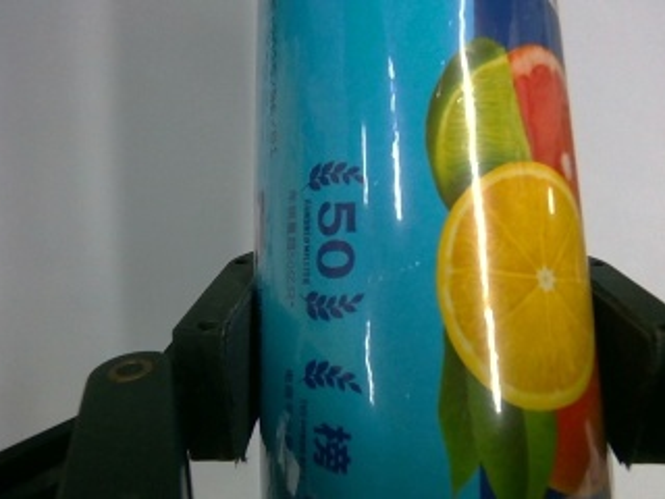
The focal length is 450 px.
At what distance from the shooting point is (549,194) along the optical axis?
0.222ft

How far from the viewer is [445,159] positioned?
0.221 feet

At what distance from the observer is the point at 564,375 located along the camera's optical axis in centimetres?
6.4

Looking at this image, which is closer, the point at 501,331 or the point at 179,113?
the point at 501,331

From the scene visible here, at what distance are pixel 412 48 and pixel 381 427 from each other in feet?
0.187

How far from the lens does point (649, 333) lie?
6.4 centimetres

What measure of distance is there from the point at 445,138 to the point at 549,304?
0.030 meters

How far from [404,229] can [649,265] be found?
0.346 m

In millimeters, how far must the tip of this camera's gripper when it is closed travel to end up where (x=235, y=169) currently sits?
145

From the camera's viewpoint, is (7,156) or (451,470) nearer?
(451,470)

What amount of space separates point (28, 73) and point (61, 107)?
0.018 meters

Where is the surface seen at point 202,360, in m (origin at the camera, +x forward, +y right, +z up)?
(0.070, -0.019, -0.017)

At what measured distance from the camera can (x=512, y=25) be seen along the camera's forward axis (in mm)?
71

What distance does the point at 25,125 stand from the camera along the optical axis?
0.672ft

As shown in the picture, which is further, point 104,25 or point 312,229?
point 104,25

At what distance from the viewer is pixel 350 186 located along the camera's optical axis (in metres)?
0.070

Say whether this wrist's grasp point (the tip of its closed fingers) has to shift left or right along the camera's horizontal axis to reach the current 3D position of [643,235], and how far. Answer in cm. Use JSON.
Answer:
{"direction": "right", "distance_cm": 21.9}

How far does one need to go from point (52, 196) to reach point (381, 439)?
0.197 m

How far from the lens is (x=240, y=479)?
0.716 feet

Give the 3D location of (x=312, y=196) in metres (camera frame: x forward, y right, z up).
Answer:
(0.072, -0.003, 0.008)

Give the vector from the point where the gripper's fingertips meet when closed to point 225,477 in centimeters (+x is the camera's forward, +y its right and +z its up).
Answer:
(10.5, -6.9, -10.0)

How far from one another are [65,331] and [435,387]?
7.47 inches

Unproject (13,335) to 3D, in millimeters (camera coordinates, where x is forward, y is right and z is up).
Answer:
(197, -130, -35)

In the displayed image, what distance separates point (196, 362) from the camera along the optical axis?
0.230 ft

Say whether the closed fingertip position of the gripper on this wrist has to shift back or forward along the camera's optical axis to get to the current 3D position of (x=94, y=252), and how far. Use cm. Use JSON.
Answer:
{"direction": "forward", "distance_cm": 9.7}
